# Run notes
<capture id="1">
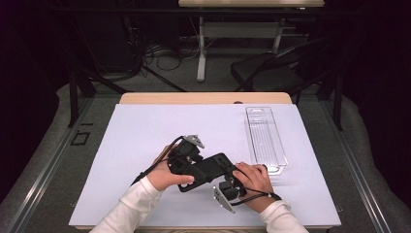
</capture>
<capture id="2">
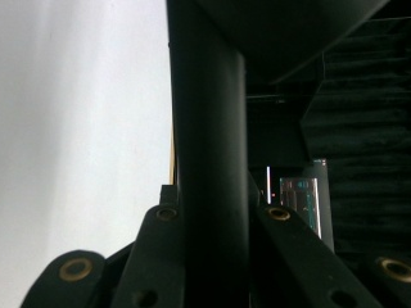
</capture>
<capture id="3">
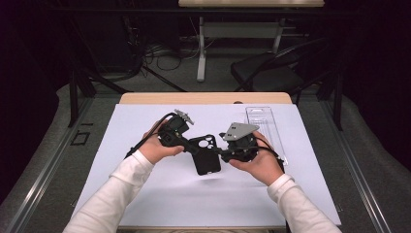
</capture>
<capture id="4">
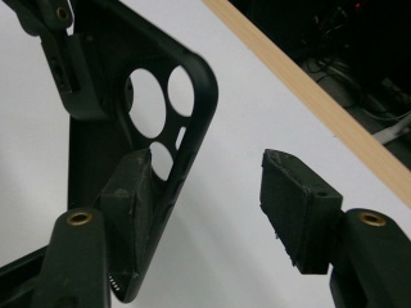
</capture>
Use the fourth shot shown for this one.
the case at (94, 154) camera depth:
14.1 cm.
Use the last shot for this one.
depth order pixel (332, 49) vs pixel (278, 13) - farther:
Pixel (332, 49).
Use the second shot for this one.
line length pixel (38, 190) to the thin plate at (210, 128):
15.8 cm.
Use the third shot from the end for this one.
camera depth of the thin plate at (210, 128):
5.5 cm.
